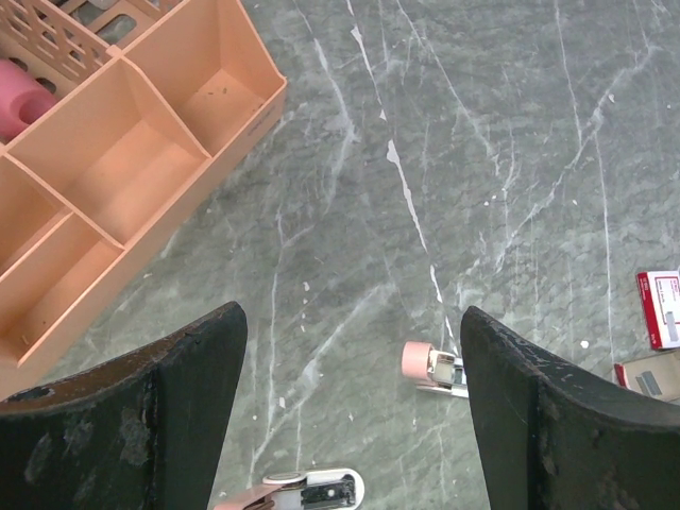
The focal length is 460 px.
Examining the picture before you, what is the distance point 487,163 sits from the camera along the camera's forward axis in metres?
0.404

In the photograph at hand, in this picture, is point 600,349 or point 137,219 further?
point 600,349

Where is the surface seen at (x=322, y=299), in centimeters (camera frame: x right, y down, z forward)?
(-1.2, 3.2, 34.0)

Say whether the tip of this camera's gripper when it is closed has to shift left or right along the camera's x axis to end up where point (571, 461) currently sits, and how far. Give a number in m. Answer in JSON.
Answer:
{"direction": "right", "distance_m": 0.030}

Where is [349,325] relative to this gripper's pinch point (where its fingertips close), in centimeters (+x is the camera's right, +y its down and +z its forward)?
(0.3, 3.4, 18.9)

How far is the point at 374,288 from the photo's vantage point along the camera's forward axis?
35.0 centimetres

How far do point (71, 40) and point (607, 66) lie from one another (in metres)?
0.490

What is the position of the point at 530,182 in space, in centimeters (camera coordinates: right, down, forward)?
(17.4, -6.6, 40.8)

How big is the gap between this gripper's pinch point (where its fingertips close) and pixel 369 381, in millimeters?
195

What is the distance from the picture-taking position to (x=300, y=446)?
1.012 ft

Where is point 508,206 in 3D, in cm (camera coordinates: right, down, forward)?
(14.9, -4.3, 39.5)

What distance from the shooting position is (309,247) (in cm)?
34.9

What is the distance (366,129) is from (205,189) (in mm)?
143

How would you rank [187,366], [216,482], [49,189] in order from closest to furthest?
[187,366]
[49,189]
[216,482]

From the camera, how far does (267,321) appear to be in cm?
32.8

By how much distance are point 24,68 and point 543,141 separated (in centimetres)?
42.7

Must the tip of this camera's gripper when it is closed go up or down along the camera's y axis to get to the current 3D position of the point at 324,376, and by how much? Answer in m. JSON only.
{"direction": "down", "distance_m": 0.067}

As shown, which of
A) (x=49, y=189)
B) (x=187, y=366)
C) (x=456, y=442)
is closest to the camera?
(x=187, y=366)

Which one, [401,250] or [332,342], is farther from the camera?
[401,250]

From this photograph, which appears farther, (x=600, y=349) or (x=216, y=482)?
(x=600, y=349)

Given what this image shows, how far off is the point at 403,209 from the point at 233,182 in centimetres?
13.5

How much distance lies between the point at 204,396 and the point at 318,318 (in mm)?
222

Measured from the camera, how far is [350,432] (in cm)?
31.7

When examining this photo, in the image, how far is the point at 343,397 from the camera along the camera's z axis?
1.060ft

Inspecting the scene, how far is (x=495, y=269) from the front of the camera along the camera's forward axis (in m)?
0.375

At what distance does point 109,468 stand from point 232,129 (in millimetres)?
317

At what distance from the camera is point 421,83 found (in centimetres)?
41.3
